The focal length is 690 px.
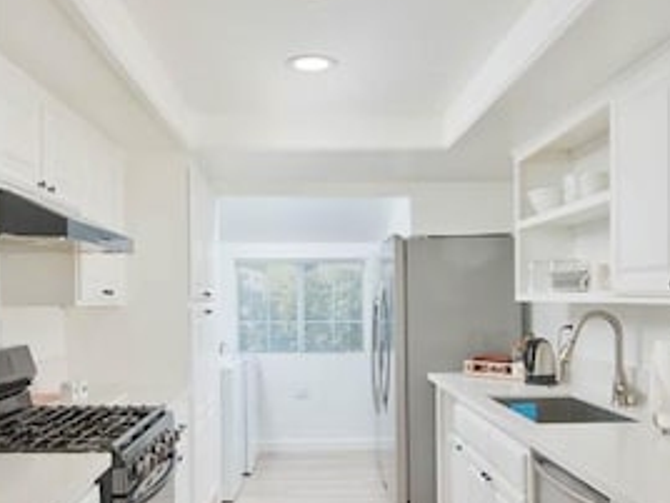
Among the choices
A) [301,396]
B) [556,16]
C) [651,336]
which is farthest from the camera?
[301,396]

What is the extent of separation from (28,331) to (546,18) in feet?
8.36

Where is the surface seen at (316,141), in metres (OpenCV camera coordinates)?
(-0.10, -0.58, 3.70)

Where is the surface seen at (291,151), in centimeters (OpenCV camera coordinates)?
(-23, -52, 371)

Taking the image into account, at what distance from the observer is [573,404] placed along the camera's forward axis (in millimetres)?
2980

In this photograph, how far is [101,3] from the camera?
2141 mm

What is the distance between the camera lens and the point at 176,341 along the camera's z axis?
3.67m

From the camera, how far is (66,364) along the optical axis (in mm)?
3613

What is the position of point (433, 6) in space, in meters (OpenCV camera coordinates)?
(0.34, -0.84, 2.43)

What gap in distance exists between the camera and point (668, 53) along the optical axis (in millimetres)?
2193

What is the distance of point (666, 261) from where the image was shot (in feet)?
7.16

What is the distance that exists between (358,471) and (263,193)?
2.27 m

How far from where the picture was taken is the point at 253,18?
2.52 meters

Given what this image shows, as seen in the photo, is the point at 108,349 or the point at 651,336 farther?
the point at 108,349

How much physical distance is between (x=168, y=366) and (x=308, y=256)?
2.75m

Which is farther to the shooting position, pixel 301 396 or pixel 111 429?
pixel 301 396

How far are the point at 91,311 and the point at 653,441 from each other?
2801 mm

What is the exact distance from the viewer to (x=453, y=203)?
183 inches

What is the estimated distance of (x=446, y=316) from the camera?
13.5 feet

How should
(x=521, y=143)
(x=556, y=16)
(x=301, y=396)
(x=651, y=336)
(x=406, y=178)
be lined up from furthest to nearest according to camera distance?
(x=301, y=396) → (x=406, y=178) → (x=521, y=143) → (x=651, y=336) → (x=556, y=16)

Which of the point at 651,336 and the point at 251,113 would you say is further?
the point at 251,113

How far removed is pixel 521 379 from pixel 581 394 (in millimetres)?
388

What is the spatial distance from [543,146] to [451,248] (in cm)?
99
